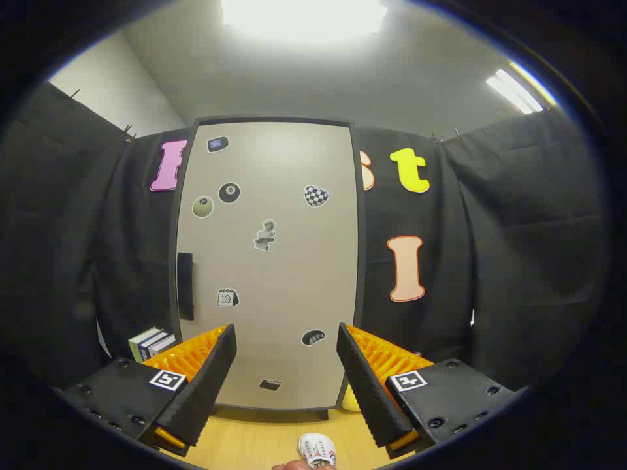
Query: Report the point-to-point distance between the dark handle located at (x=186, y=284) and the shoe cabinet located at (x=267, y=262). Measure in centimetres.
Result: 16.7 centimetres.
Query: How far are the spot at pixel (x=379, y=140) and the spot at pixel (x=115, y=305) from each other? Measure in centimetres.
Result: 168.7 centimetres.
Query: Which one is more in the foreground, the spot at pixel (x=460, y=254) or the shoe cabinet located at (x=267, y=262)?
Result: The shoe cabinet located at (x=267, y=262).
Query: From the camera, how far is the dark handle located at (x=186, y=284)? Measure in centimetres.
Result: 34.3 centimetres.
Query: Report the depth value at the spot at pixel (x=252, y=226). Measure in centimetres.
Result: 38.1 centimetres.
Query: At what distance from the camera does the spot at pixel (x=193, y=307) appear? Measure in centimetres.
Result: 34.4 centimetres.
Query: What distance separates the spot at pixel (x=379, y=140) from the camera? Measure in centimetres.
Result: 102.9 centimetres.
